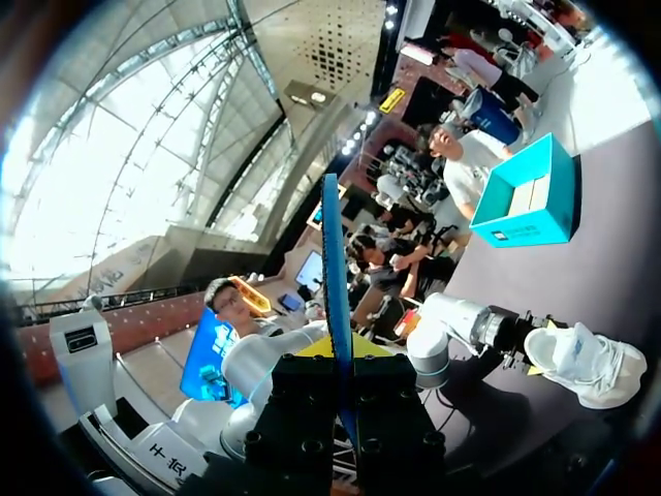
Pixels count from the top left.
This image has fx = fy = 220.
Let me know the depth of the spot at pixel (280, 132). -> 18.0 feet
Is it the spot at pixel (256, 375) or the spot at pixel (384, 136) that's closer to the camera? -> The spot at pixel (256, 375)
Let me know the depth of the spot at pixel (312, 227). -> 23.9 feet
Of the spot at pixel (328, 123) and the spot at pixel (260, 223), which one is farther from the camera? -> The spot at pixel (260, 223)
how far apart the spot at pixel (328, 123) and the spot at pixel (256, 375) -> 22.4 feet
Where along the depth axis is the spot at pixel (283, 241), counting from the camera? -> 24.0 feet
